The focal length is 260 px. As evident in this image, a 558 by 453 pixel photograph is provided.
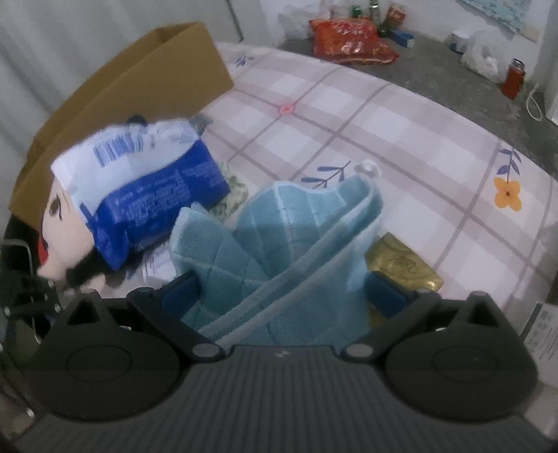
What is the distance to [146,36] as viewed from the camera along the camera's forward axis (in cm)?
40.8

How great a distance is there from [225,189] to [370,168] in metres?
0.127

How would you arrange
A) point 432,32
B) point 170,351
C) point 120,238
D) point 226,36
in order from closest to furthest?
point 170,351 < point 120,238 < point 432,32 < point 226,36

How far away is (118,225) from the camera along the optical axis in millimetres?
138

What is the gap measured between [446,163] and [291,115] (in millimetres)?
172

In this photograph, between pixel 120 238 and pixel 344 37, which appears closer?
pixel 120 238

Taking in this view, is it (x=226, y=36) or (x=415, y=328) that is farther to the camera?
(x=226, y=36)

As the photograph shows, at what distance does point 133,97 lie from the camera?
0.260 metres

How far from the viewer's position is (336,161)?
23.3 cm

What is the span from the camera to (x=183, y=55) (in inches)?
10.62

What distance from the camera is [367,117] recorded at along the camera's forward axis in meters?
0.246

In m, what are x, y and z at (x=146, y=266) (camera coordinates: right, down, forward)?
(-0.104, 0.038, 0.181)

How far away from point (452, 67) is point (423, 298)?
1238 mm

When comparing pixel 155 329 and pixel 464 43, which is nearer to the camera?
pixel 155 329

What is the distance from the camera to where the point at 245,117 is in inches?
11.91

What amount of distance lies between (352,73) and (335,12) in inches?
48.48

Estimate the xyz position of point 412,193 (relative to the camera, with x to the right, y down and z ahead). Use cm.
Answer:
(10.7, -2.0, 19.7)

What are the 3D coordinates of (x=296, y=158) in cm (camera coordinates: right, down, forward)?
(1.4, -5.7, 25.0)

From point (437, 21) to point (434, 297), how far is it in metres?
1.514

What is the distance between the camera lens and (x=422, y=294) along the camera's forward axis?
90 mm

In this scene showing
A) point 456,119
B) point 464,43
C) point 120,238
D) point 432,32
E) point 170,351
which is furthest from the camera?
point 432,32

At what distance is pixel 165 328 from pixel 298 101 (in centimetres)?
28.3

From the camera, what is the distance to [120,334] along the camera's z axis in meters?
0.061
